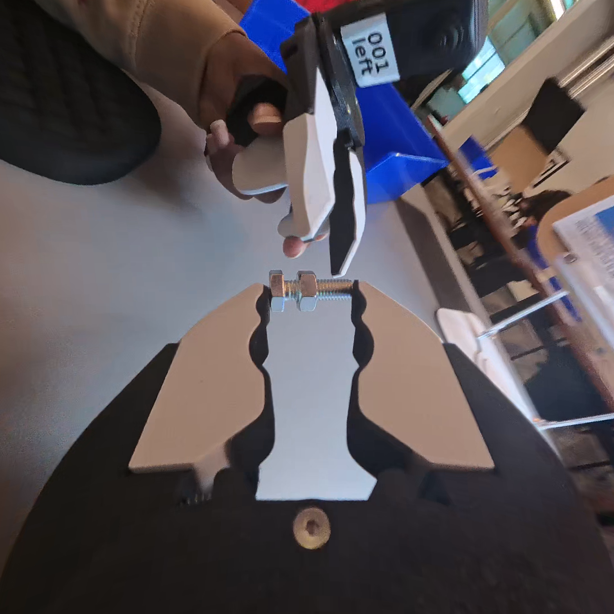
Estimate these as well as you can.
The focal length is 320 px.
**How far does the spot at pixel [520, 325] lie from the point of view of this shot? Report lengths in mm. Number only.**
3473

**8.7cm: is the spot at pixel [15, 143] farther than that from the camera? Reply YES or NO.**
YES

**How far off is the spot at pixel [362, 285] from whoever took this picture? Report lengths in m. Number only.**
0.124

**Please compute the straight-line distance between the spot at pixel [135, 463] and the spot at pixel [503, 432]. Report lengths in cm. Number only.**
7.7

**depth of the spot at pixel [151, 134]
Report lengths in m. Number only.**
0.231

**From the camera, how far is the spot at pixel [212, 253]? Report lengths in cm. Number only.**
23.3

